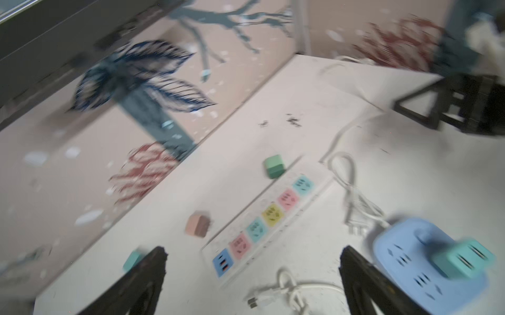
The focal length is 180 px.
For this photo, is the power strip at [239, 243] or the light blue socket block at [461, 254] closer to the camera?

The light blue socket block is closer.

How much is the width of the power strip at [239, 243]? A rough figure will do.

84 mm

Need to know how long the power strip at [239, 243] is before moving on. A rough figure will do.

I make the power strip at [239, 243] about 295 mm.

